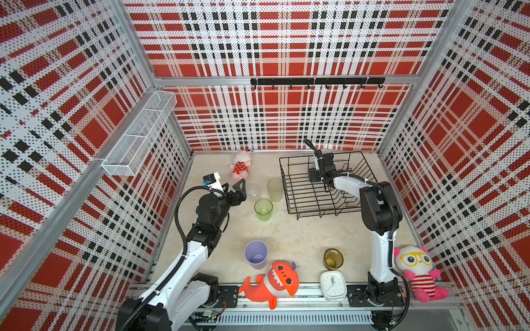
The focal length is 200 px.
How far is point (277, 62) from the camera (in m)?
0.871
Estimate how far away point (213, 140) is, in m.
1.226
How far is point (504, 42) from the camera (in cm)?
59.2
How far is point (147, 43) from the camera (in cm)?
81.0
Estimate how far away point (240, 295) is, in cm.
76.0
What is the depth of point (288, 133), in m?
1.209
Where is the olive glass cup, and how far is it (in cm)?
(333, 259), 83.4 cm
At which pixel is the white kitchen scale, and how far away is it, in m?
(334, 283), 0.751 m
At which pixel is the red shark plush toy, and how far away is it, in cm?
(283, 277), 71.0 cm
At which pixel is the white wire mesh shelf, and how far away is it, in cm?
(127, 156), 70.3 cm
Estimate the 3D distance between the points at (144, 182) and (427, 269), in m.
1.180
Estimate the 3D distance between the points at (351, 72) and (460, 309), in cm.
101.1
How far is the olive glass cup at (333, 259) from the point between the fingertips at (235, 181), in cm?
51.3
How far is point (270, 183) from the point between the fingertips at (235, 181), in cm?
20.9
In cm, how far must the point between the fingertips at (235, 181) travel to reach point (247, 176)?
29.2
